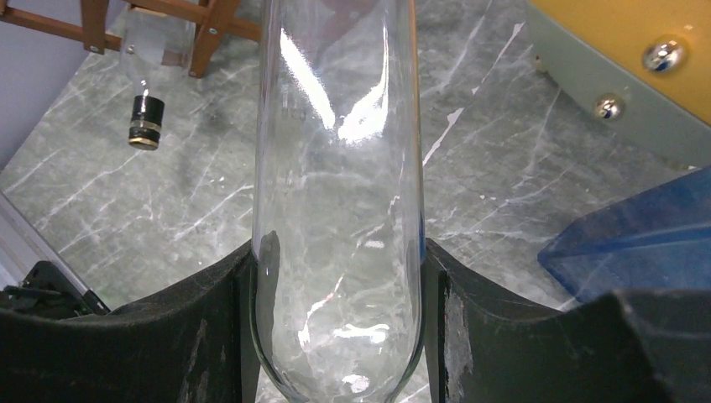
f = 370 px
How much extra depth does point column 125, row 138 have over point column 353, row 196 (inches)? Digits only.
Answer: 14.8
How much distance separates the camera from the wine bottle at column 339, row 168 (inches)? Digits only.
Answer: 4.5
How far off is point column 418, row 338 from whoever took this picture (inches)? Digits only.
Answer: 4.7
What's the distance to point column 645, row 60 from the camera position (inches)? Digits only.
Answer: 9.1
